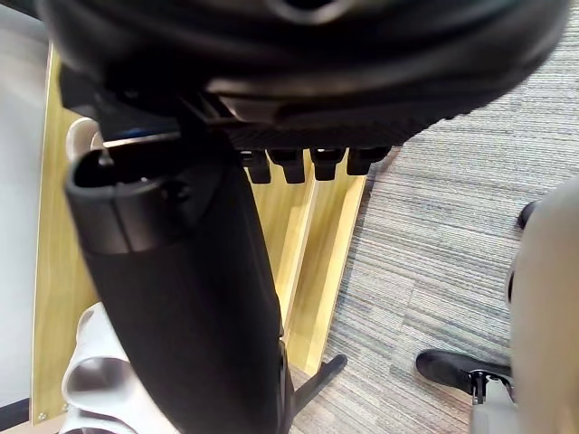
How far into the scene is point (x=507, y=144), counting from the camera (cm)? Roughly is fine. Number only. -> 50
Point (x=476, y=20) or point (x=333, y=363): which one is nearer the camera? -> point (x=476, y=20)
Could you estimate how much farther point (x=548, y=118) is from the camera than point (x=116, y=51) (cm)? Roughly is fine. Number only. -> 43
